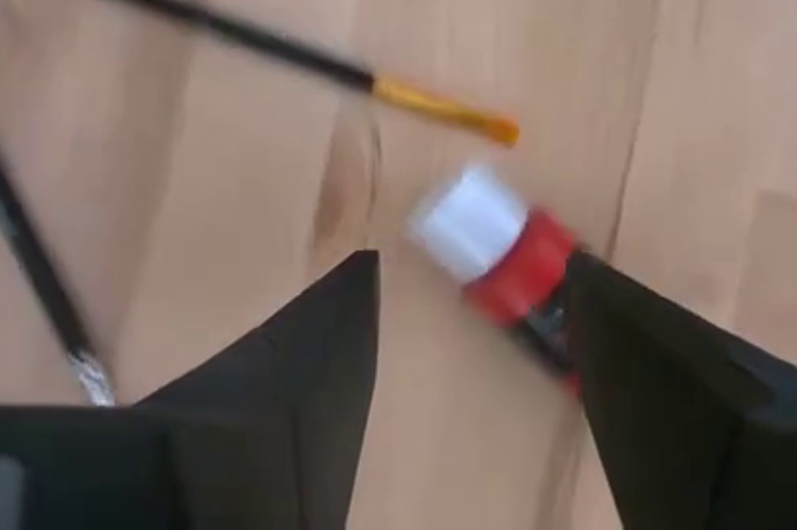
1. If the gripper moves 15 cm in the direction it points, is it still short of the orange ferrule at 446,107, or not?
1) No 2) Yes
1)
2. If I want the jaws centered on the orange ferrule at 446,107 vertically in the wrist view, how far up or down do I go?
Up: 1.2 cm
